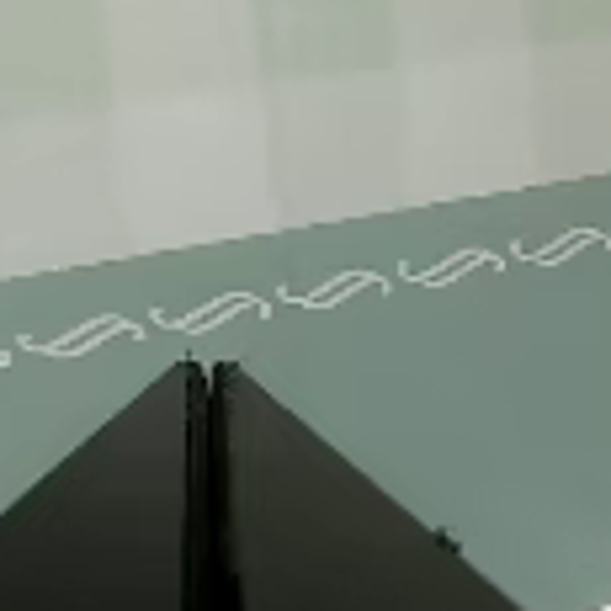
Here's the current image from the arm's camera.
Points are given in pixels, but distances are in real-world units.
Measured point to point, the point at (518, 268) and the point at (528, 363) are 2.8 cm apart.
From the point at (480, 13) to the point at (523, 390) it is 10.8 cm.
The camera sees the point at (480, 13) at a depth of 34.4 cm.
